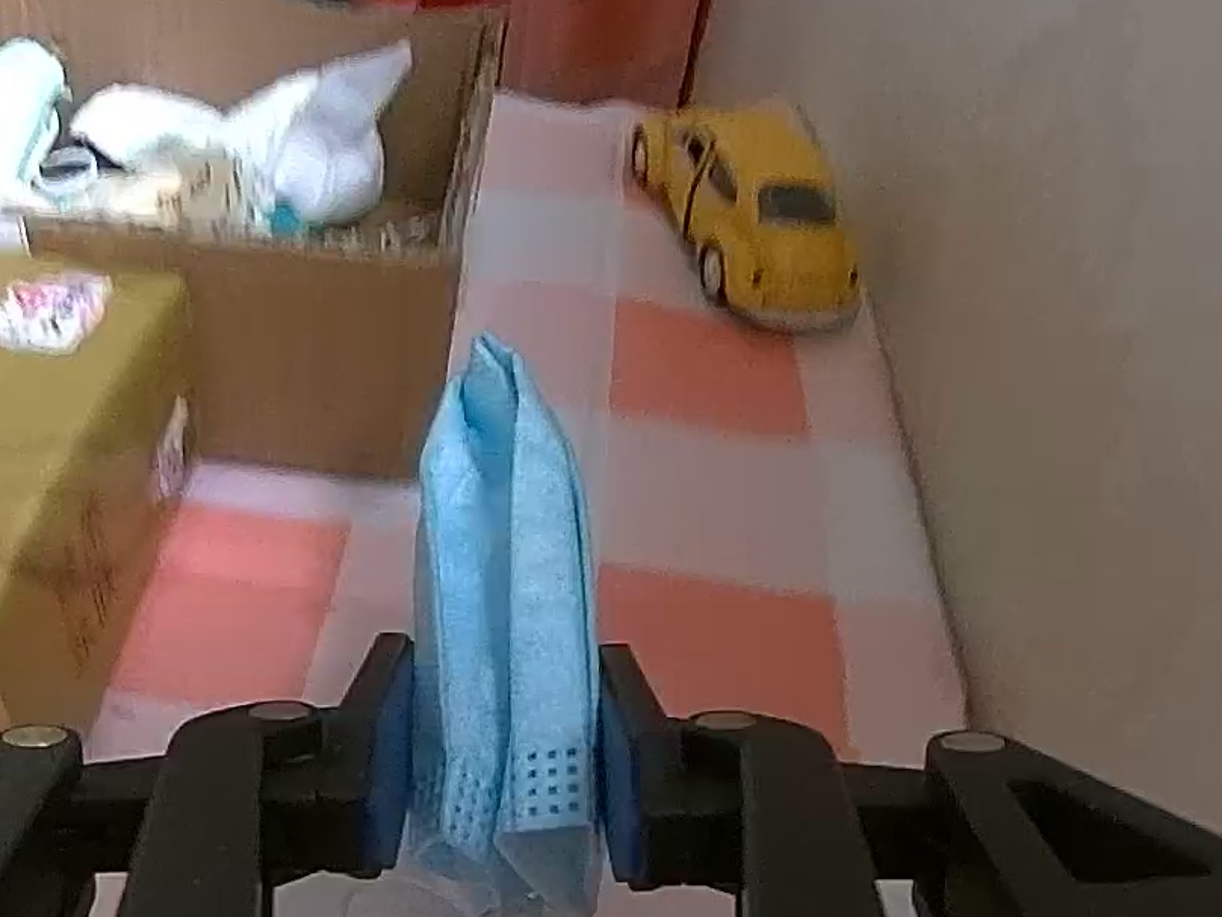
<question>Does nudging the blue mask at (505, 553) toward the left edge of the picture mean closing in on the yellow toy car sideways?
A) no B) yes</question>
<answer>A) no</answer>
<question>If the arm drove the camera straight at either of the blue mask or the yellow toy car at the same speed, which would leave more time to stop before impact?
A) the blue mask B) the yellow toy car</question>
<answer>B) the yellow toy car</answer>
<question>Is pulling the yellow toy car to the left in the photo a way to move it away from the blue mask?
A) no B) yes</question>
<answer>A) no</answer>
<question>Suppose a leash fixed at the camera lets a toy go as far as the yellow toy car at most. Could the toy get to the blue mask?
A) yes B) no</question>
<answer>A) yes</answer>
